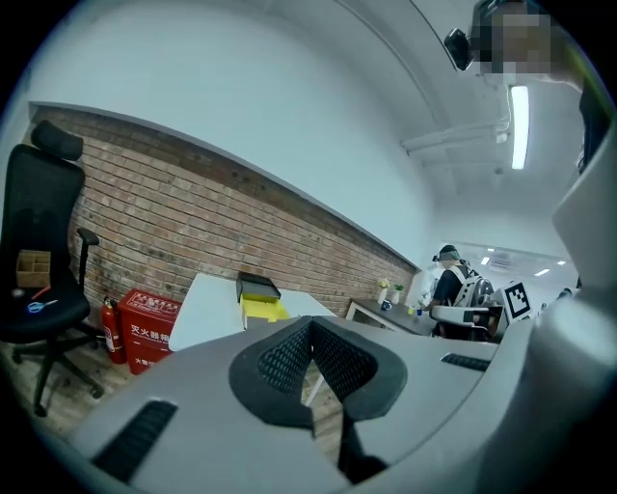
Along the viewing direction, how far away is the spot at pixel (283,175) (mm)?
791
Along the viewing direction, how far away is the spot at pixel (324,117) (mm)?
865
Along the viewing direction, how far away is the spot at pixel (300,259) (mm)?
1089
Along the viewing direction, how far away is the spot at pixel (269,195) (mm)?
901
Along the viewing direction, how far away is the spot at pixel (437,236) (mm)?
2478
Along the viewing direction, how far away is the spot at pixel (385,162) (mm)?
1316
